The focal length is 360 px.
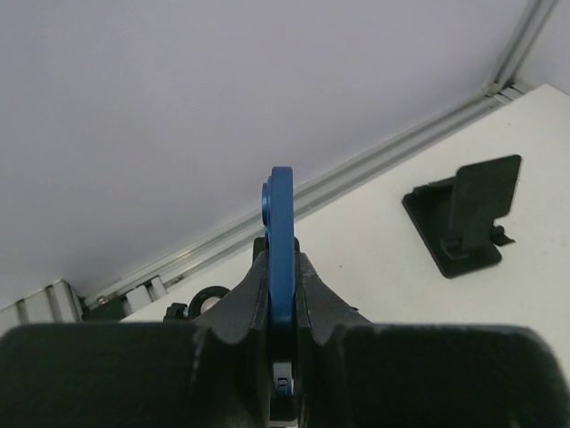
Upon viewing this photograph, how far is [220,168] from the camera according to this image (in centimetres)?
40.7

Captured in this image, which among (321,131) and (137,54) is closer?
(137,54)

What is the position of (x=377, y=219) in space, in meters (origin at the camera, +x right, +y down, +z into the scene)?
(0.111, 0.007, 0.426)

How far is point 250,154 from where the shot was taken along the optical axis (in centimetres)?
41.7

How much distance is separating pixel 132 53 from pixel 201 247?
0.244 metres

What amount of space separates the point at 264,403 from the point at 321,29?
1.157ft

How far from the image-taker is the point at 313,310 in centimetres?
8.5

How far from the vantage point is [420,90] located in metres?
0.513

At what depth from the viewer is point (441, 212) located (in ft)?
1.302

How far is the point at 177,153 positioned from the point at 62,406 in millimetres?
350

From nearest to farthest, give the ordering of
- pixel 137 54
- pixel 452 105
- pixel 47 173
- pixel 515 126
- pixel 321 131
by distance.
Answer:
pixel 137 54 → pixel 47 173 → pixel 321 131 → pixel 515 126 → pixel 452 105

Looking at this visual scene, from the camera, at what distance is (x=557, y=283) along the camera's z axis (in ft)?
1.199

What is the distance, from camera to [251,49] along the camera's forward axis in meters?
0.322

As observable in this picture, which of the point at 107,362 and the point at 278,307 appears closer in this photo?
the point at 107,362

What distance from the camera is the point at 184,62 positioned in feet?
0.975

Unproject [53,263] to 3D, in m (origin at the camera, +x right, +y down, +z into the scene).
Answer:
(-0.243, 0.052, 0.371)

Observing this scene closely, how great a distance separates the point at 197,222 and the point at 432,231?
0.280 metres

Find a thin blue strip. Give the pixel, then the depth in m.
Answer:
(282, 223), 0.114 m
